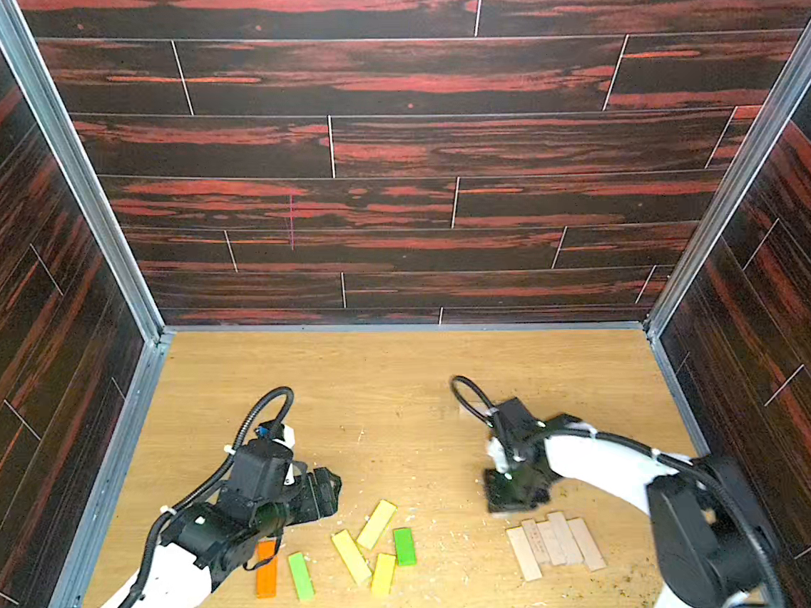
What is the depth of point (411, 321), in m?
1.24
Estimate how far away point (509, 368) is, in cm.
115.0
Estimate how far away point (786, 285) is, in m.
0.84
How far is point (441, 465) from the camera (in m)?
0.99
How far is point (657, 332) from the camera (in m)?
1.24
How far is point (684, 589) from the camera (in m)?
0.51
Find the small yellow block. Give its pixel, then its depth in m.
(385, 562), 0.865 m
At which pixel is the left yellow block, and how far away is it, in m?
(361, 573), 0.859 m
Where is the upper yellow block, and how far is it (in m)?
(373, 529), 0.908 m
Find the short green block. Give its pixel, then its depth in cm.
(406, 553), 88.4 cm
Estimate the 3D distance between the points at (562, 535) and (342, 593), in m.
0.38
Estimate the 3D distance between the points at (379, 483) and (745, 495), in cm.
61.3
